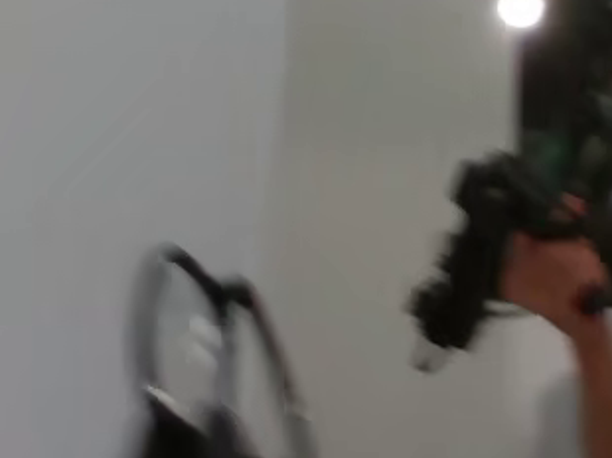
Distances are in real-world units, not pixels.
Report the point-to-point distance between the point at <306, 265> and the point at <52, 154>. 0.98 m
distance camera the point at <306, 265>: 1.79 m
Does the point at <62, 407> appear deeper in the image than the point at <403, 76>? no
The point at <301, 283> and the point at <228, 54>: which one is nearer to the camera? the point at <228, 54>
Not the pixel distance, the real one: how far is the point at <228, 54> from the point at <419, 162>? 1.01 m
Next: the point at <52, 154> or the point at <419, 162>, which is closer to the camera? the point at <52, 154>
